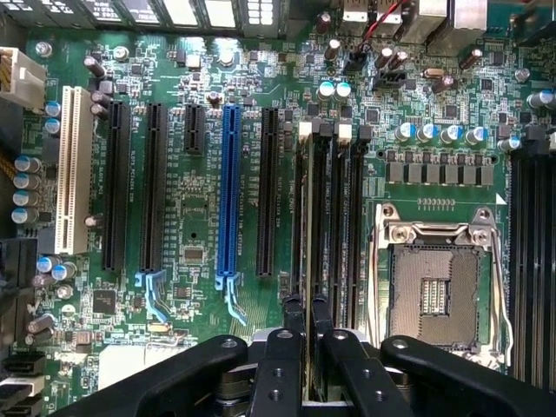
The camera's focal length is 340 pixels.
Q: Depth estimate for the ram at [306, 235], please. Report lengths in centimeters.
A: ~18.5 cm
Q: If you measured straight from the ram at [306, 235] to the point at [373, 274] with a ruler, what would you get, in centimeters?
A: ~4.3 cm
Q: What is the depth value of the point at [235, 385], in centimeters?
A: ~9.7 cm
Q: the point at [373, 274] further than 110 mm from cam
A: yes
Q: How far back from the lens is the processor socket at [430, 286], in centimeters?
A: ~18.9 cm
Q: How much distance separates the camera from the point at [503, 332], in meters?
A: ~0.190 m
